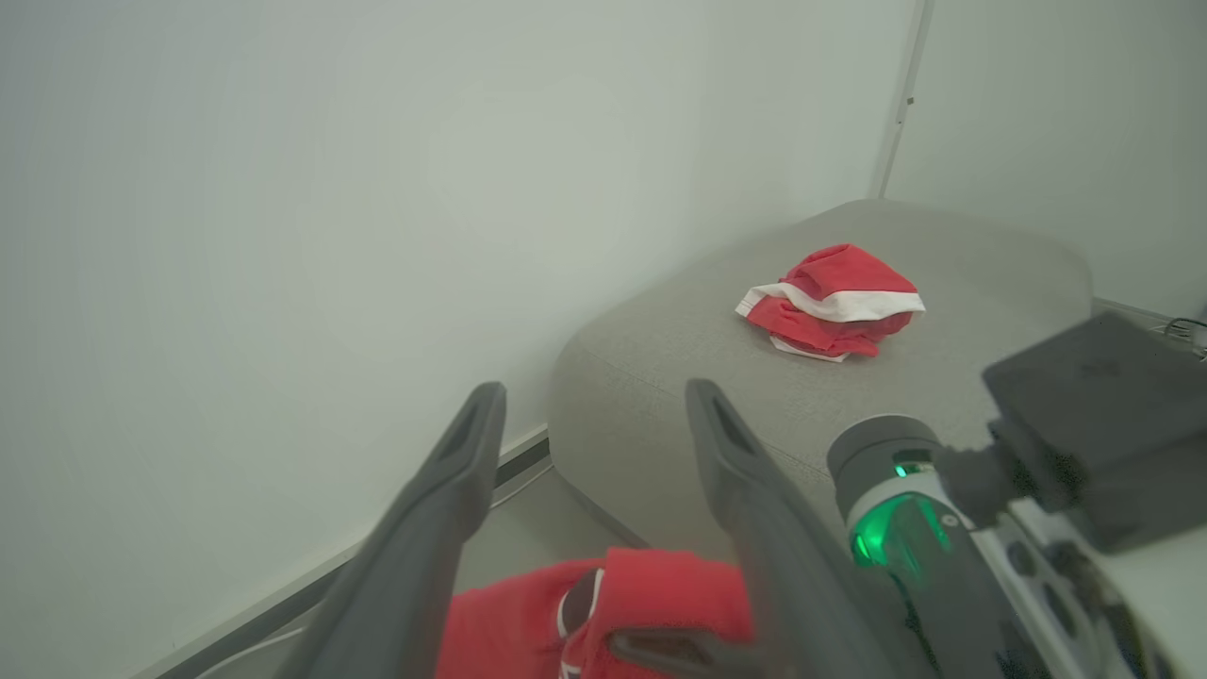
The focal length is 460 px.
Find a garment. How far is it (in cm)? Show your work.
Position in the image: (844, 300)
Opposite edges: (783, 350), (879, 260)
Apparent span = √((879 − 783)² + (350 − 260)²) = 132 px
True span ≈ 13.4 cm
Depth = focal length × true span / apparent span = 460 × 13.4 / 132 = 46.7 cm
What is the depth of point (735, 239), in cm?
112.7
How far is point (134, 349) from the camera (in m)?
0.400
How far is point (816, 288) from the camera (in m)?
0.505
